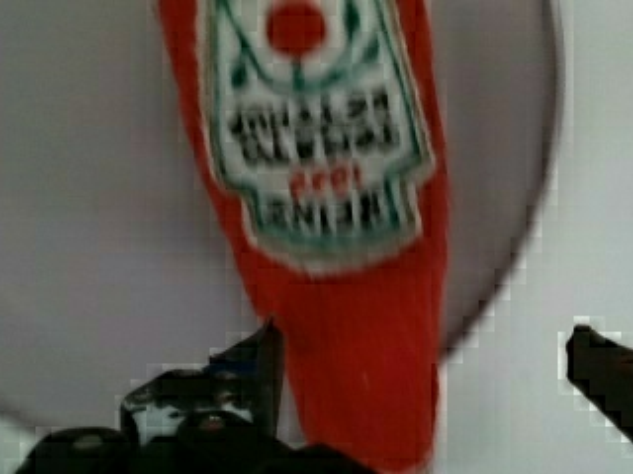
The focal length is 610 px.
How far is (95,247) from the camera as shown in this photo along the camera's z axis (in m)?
0.204

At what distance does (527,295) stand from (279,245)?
3.35 inches

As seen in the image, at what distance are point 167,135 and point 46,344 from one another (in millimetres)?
80

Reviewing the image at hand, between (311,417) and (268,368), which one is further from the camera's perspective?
(311,417)

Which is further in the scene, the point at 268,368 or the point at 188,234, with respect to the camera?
the point at 188,234

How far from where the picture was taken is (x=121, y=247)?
20.3cm

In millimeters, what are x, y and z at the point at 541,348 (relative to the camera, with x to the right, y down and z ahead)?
(73, 36, 201)

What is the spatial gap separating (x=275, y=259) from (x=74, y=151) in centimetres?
8.3

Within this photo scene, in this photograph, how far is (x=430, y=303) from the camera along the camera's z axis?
0.581ft

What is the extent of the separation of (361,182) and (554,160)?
7.4 centimetres

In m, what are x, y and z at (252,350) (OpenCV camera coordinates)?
(-0.014, 0.025, 0.136)

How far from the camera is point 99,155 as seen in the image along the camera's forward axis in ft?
0.665

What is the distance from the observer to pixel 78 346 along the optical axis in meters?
0.202

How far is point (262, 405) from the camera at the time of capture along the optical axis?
115mm

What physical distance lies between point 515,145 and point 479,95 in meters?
0.020

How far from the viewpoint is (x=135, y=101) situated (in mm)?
201

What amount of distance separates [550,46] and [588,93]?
2.0 cm

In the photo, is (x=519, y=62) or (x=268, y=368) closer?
(x=268, y=368)

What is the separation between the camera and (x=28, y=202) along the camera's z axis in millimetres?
204

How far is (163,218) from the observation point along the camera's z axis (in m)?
0.203

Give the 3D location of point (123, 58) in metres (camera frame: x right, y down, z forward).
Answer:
(-0.064, -0.059, 0.201)
